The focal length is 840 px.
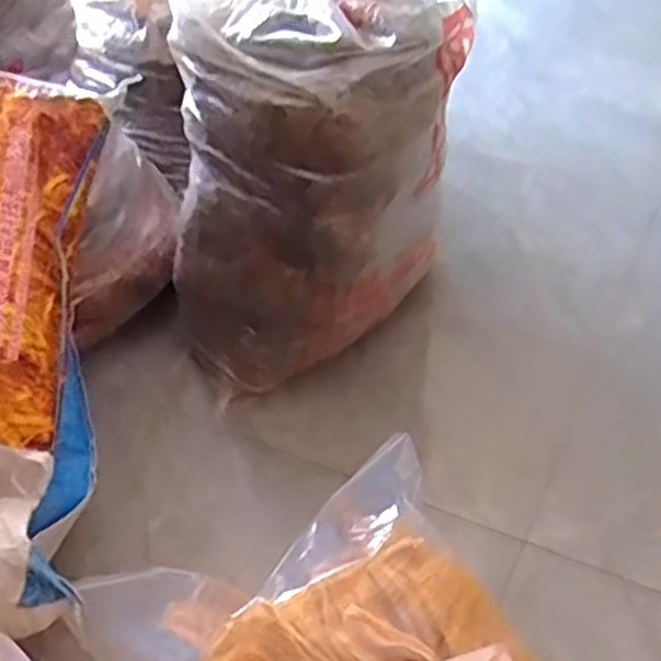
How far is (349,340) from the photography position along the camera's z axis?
108.2 centimetres

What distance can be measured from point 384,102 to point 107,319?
459mm

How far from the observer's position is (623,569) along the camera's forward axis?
869 millimetres

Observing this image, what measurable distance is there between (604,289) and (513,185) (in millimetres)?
360

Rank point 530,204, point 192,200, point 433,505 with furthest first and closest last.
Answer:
point 530,204, point 192,200, point 433,505

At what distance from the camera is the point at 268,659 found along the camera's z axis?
23.15 inches

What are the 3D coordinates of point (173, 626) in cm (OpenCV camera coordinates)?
(-12.4, 23.4, 65.9)

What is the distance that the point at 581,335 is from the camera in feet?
3.792

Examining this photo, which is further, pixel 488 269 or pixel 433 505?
pixel 488 269

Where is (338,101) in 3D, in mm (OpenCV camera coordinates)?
(9, -231, 870)

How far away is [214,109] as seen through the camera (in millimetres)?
951

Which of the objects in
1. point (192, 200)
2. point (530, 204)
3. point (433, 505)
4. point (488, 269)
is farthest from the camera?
point (530, 204)

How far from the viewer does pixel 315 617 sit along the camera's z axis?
2.029 ft

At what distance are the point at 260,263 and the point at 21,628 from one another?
45.6 centimetres

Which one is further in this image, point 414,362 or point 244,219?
point 414,362

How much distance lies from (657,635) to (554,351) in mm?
446

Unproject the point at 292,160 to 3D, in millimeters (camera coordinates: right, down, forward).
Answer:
(-40, -181, 919)

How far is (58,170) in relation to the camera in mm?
836

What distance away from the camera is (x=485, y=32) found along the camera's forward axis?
1.847 meters

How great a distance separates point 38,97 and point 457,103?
102.3 centimetres

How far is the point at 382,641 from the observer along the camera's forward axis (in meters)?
0.613

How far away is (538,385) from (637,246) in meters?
0.357

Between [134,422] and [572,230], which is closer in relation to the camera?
[134,422]
